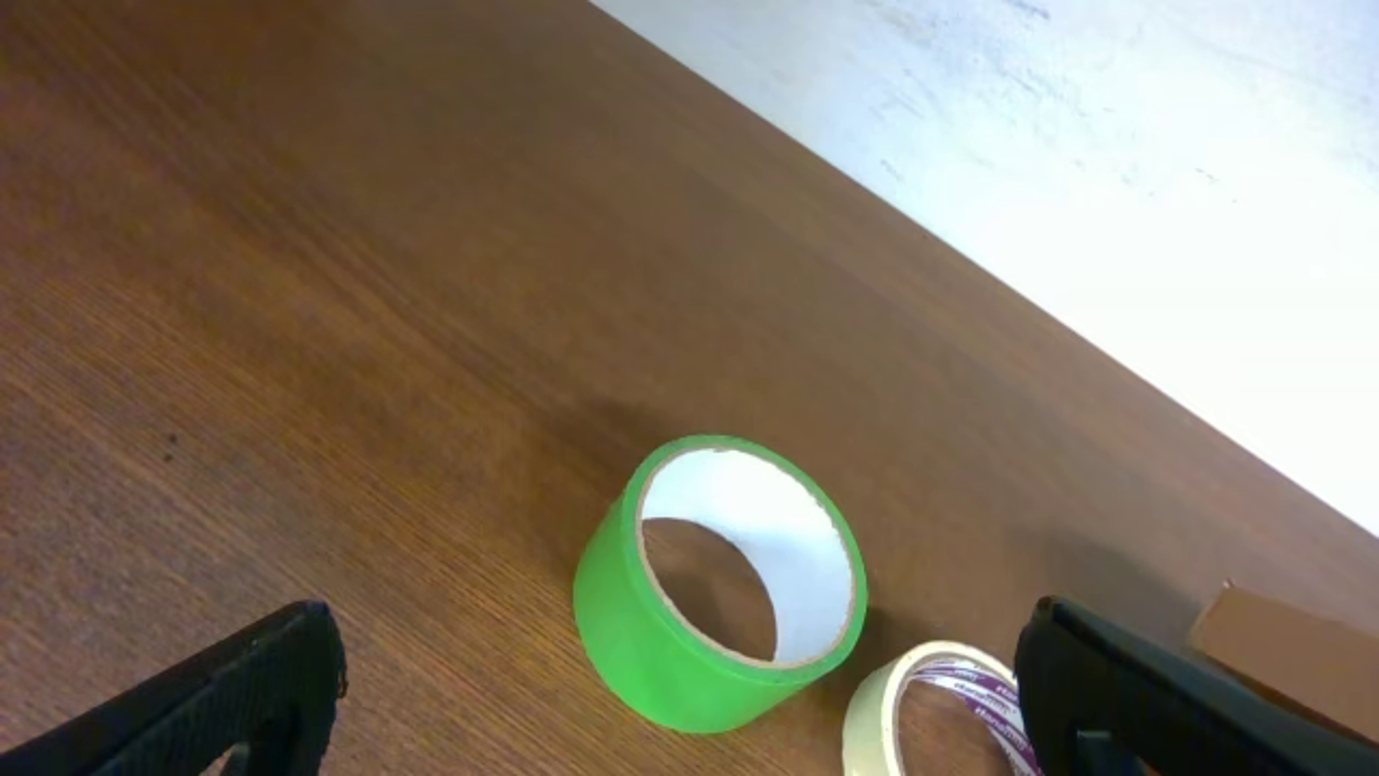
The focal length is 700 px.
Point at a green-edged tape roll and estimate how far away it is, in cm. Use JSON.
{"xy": [712, 481], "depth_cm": 26.2}
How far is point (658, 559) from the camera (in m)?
0.266
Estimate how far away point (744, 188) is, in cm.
49.8
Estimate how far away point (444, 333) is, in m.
0.293
